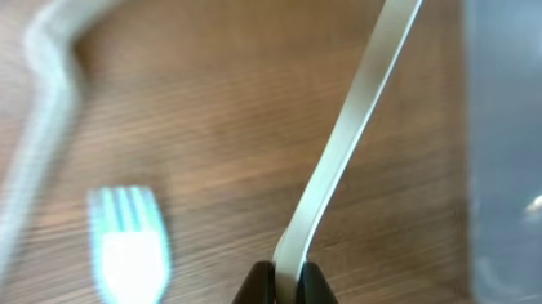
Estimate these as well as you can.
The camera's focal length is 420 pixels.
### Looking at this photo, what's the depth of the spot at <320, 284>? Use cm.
~8.1 cm.

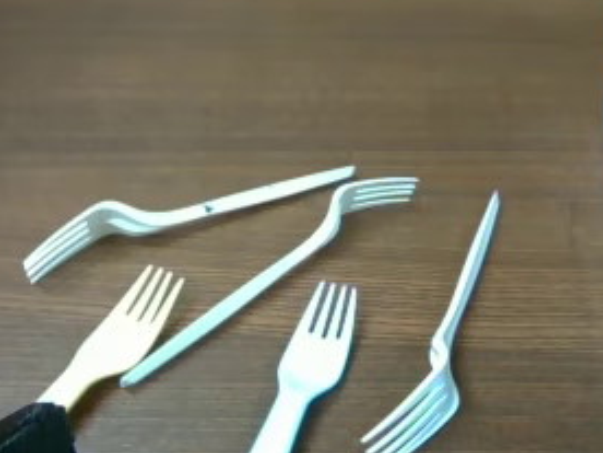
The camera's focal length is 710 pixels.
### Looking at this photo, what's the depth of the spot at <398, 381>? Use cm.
~28.7 cm.

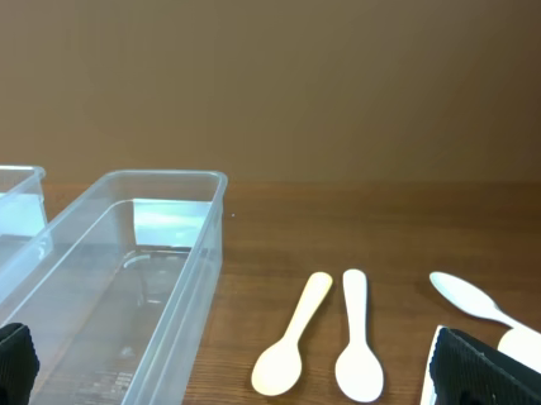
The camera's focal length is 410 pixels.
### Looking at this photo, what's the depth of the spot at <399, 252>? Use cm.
~46.6 cm.

